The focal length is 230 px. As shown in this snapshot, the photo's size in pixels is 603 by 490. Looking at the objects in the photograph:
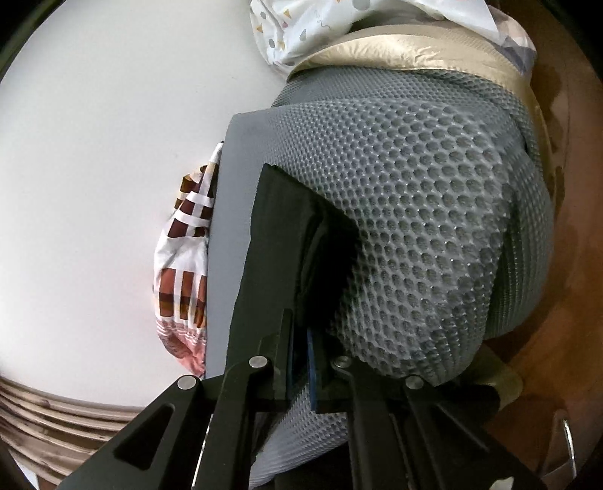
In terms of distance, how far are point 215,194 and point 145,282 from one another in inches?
17.90

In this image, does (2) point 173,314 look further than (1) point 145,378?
No

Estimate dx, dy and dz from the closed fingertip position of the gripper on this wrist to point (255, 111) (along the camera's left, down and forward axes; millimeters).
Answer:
(64, -241, 150)

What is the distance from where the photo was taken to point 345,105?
116mm

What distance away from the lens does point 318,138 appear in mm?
138

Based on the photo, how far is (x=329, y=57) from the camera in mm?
204

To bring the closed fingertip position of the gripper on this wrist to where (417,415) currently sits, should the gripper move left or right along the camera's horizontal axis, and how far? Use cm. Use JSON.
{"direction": "right", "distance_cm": 3.2}

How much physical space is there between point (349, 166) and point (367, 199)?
0.90 inches

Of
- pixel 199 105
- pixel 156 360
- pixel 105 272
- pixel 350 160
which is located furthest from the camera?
pixel 156 360

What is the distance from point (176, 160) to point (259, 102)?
0.295m

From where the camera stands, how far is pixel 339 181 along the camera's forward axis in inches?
4.79

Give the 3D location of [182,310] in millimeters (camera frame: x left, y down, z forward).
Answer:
(361, 168, 633)

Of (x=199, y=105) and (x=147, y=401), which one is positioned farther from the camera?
(x=147, y=401)

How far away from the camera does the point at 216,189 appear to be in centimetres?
53.6

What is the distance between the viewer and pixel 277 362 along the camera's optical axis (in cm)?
7.8

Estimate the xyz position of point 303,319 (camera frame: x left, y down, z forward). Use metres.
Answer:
(-0.002, 0.030, 0.107)

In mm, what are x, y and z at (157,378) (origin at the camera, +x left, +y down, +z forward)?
(777, 666, 956)

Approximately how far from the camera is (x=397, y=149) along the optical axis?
89mm

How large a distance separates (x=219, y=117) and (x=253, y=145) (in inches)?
16.37

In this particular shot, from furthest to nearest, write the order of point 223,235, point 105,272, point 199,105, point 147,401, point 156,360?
point 147,401 → point 156,360 → point 105,272 → point 199,105 → point 223,235

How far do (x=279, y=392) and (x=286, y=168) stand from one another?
6.29 inches

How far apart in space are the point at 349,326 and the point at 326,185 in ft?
0.262

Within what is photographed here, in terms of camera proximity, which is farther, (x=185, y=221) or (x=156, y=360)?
(x=156, y=360)

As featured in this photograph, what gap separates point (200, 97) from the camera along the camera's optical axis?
49.2cm

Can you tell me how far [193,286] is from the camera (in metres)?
0.618

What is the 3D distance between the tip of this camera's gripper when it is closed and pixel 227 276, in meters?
0.262

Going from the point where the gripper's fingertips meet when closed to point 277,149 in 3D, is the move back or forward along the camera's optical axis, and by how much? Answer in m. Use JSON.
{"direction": "forward", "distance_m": 0.064}
